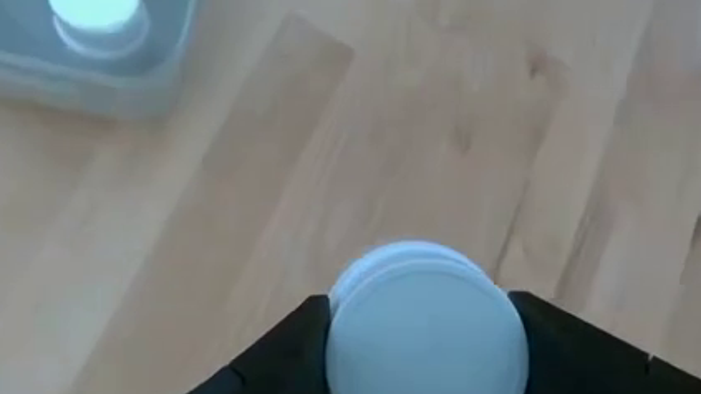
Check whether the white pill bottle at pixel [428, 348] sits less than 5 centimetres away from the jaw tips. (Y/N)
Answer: Y
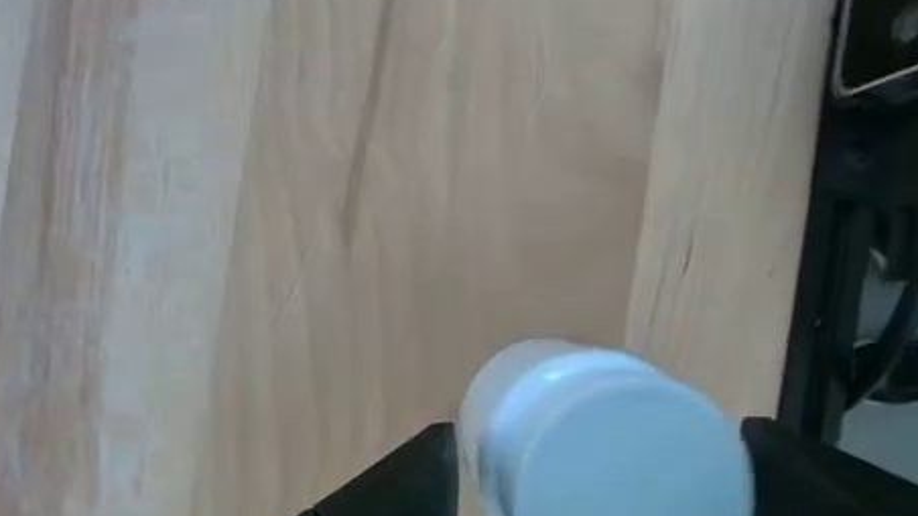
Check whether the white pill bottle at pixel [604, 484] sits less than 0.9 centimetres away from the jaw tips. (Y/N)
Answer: N
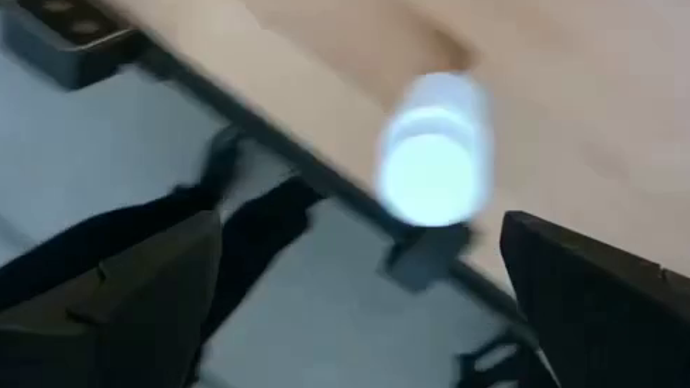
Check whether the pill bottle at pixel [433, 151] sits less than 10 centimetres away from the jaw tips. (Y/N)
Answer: Y
